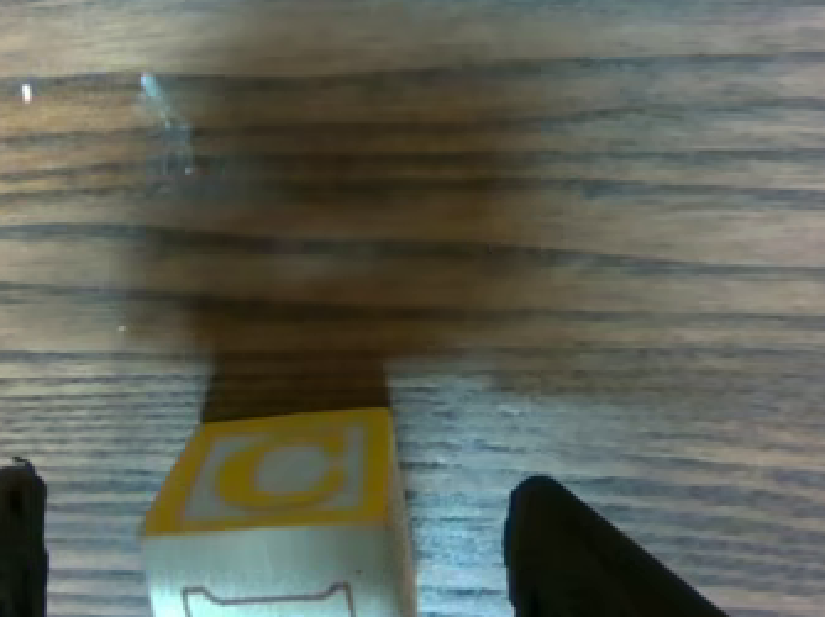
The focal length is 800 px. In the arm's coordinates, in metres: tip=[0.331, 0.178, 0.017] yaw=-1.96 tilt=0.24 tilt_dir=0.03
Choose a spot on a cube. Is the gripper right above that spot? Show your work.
Cube: at (280, 556)
Where the gripper would land: (295, 513)
Offset right in the picture ≈ -0.001 m
Offset up in the picture ≈ -0.003 m
Picture right, in the arm's axes = (cos(yaw), sin(yaw)) = (cos(-1.96), sin(-1.96)) = (-0.379, -0.925)
Picture up, in the arm's axes = (-sin(yaw), cos(yaw)) = (0.925, -0.379)
Move = offset right × picture right + offset up × picture up = -0.001 × (-0.379, -0.925) + (-0.003) × (0.925, -0.379) = (-0.002, 0.002) m
Goal = tip + move = (0.331, 0.178) + (-0.002, 0.002) = (0.329, 0.180) m
Length of the move = √((-0.002)² + 0.002²) = 0.003 m
Lined up (within 0.02 m)? 0.003 < 0.02, so yes
